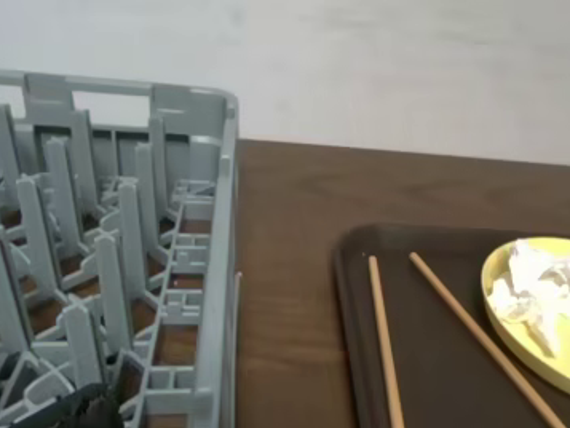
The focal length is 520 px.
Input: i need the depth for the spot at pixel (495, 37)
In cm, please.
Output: 55.2 cm.
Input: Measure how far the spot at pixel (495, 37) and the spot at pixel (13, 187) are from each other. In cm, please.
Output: 48.9 cm.
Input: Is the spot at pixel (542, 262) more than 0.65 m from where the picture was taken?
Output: No.
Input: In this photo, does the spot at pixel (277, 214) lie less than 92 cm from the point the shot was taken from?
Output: Yes.
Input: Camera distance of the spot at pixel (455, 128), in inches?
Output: 23.9 in.
